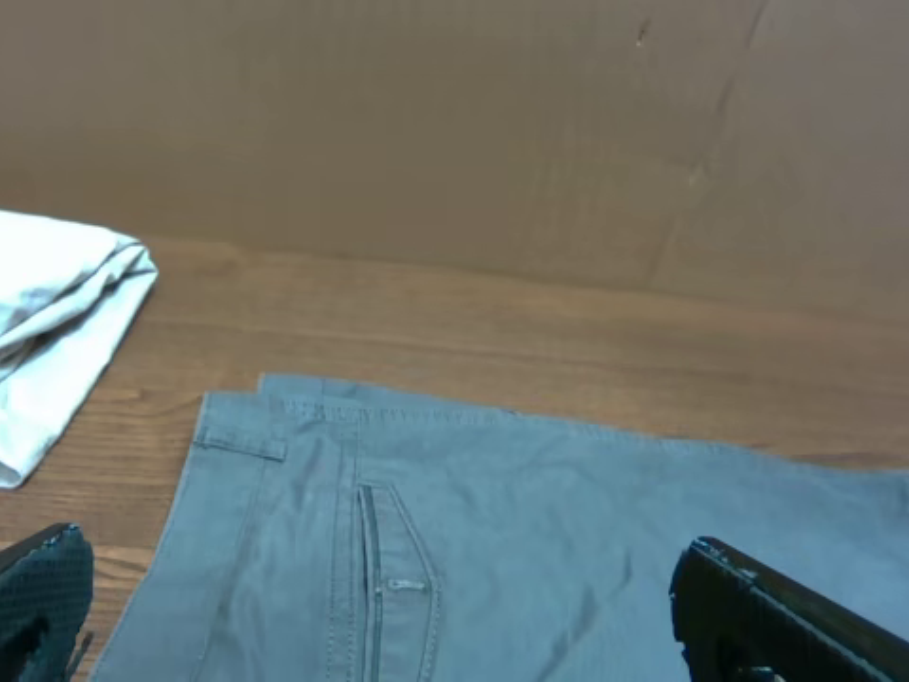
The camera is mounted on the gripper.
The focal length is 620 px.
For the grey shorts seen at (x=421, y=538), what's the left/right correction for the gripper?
For the grey shorts seen at (x=421, y=538): 1.6 centimeters to the right.
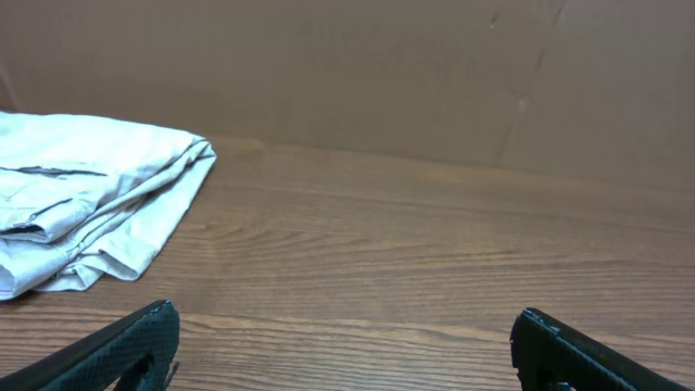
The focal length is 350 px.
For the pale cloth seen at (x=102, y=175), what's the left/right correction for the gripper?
For the pale cloth seen at (x=102, y=175): 24.9 centimeters to the left.
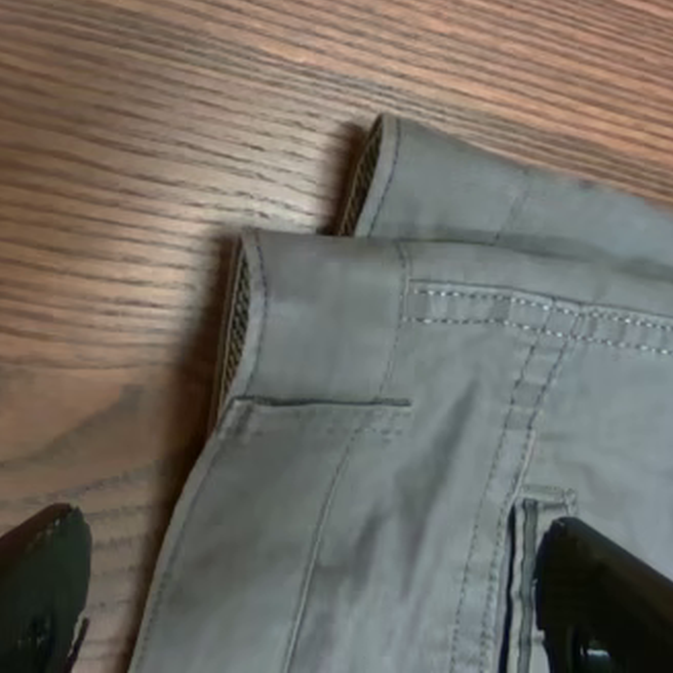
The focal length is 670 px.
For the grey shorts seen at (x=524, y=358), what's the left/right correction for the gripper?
For the grey shorts seen at (x=524, y=358): 5.8 centimeters to the right.
